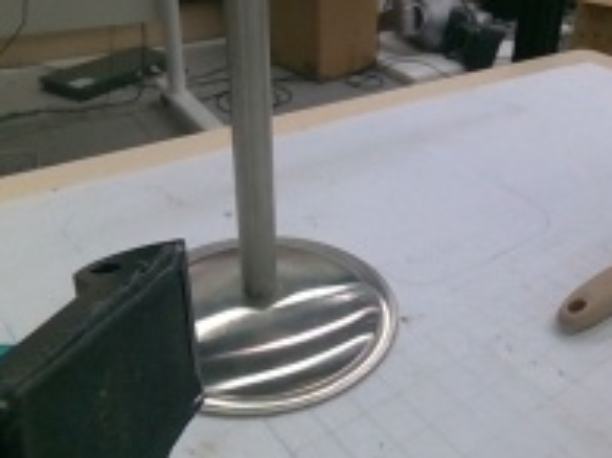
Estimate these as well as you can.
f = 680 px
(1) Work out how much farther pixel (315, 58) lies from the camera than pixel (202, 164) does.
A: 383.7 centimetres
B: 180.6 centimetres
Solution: B
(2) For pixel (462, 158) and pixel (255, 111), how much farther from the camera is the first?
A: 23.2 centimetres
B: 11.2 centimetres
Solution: A
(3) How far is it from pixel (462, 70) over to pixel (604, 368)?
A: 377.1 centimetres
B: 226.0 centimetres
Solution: B
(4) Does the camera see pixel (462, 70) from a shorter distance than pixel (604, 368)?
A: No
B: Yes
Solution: A
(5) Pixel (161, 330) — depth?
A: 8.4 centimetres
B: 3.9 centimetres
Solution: A
